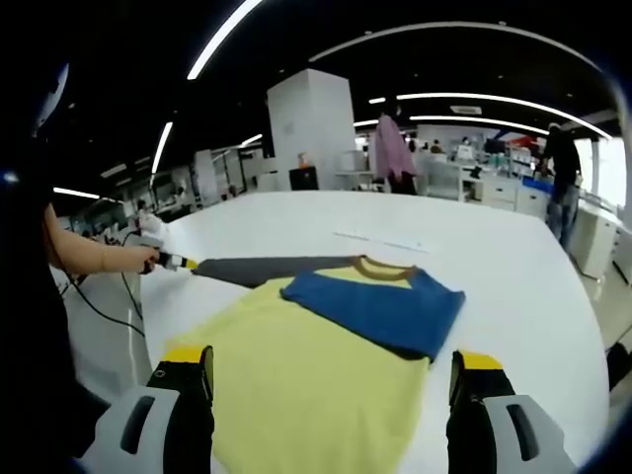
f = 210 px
- Point (248,206) is how far from the camera?
A) 48.8 inches
B) 105.1 inches
C) 22.7 inches
- A
- Does point (429,375) appear deeper in the image than point (214,211)?
A) No
B) Yes
- A
- Depth estimate for point (306,366), please.
A) 9.3 inches
B) 15.2 inches
C) 5.7 inches
- A
- Tell me which of point (337,376) and point (416,261) is more distant from the lens.
A) point (416,261)
B) point (337,376)
- A
- What distance is point (275,94) from the camera at?
A) 56.3 inches
B) 29.7 inches
C) 107.0 inches
D) 203.1 inches
- C
- Point (429,375) and point (416,261): distance?
A) 15.9 inches
B) 10.8 inches
C) 7.3 inches
- B
